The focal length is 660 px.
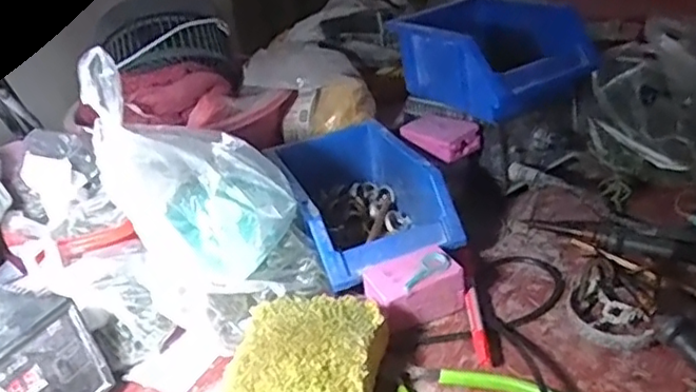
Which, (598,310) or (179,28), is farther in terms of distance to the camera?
(179,28)

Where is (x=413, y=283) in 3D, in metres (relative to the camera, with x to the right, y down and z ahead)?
(0.049, 0.066, 0.492)

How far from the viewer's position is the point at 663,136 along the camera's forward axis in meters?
0.57

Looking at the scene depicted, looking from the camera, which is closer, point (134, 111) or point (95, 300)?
point (95, 300)

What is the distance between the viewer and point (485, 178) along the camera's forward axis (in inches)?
25.31

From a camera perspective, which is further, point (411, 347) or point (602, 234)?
point (602, 234)

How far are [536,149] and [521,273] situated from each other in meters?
0.15

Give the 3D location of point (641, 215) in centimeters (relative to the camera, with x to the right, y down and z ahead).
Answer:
(26.7, 1.8, 60.0)

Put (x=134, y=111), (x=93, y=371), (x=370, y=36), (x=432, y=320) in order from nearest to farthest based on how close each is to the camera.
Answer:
(x=93, y=371)
(x=432, y=320)
(x=134, y=111)
(x=370, y=36)

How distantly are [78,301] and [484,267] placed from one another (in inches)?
12.87

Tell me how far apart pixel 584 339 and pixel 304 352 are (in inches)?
7.94

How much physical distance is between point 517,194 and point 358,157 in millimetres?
164

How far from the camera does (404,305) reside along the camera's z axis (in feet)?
1.62

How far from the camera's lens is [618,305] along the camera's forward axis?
1.601ft

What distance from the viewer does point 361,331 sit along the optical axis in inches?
17.54

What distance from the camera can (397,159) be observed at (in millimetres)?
618

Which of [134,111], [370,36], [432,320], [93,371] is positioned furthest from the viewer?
[370,36]

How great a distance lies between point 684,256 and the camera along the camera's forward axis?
0.53 meters

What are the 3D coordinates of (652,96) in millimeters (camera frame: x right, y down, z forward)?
(272, -89, 590)

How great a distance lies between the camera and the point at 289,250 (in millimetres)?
532

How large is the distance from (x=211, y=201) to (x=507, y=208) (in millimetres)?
301

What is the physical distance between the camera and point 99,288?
50.3 centimetres

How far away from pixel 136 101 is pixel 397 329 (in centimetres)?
37.8
